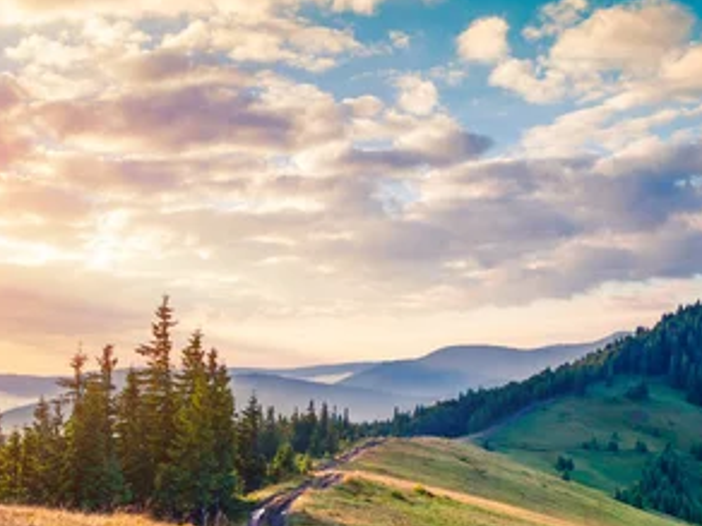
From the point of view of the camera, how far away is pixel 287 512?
45652mm

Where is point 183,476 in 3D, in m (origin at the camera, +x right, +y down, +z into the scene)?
(-11.52, 14.95, 52.50)

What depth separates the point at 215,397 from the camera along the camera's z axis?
203 feet

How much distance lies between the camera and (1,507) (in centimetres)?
3289

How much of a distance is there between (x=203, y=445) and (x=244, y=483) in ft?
69.7

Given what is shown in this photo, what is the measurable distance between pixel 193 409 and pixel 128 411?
815cm

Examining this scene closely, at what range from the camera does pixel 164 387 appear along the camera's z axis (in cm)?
6026

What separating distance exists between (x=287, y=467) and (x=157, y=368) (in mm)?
24803

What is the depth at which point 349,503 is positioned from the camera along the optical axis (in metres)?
49.9

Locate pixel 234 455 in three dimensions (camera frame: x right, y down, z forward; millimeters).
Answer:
(-9950, 16661, 64943)

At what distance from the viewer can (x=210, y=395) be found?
60.6m

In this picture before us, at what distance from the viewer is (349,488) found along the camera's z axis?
5550cm

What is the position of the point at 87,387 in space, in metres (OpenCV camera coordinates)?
(-19.82, 9.61, 57.40)

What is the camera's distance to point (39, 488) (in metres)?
57.5

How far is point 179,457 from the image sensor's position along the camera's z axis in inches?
2119

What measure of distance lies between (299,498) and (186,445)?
918 centimetres
